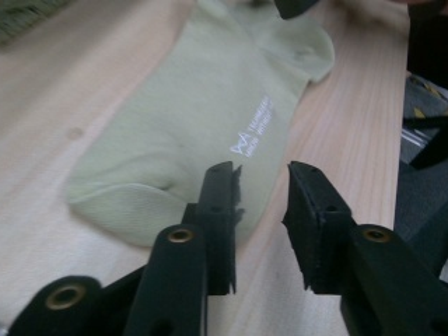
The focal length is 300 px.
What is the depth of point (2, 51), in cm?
13.2
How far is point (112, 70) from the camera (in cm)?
14.6
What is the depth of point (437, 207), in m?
0.23
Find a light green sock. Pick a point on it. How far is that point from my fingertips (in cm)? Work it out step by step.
Where the fingertips would meet: pixel (258, 188), depth ~ 11.4 cm
Light green sock: pixel (205, 116), depth ~ 14.9 cm
Ahead = object depth - fingertip depth = 14.9 - 11.4 = 3.5 cm
Right of the fingertips ~ -2.3 cm
Down from the fingertips ~ -3.2 cm
Distance = sqrt(ahead**2 + right**2 + down**2) = sqrt(3.5**2 + (-2.3)**2 + (-3.2)**2) = 5.3 cm
